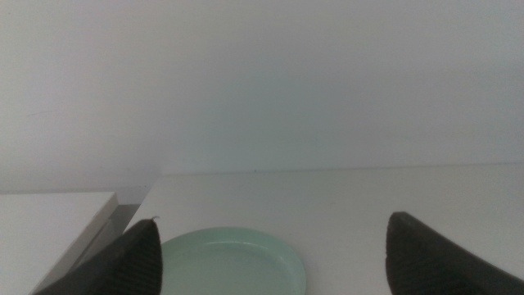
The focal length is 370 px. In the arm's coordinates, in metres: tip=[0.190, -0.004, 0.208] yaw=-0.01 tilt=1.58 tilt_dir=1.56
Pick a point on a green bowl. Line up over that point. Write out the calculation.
Green bowl: pixel (233, 262)
Spot straight below the gripper: below the picture
Offset right in the picture ≈ -0.041 m
Offset up in the picture ≈ 0.246 m
Picture right, in the arm's axes = (cos(yaw), sin(yaw)) = (cos(-0.01), sin(-0.01)) = (1.000, -0.010)
Picture up, in the arm's axes = (-sin(yaw), cos(yaw)) = (0.010, 1.000)
Move = offset right × picture right + offset up × picture up = -0.041 × (1.000, -0.010) + 0.246 × (0.010, 1.000) = (-0.039, 0.246) m
Goal = tip + move = (0.190, -0.004) + (-0.039, 0.246) = (0.151, 0.242) m
Distance to move = √((-0.039)² + 0.246²) = 0.249 m
Already lined up (within 0.02 m)? 0.249 ≥ 0.02, so no
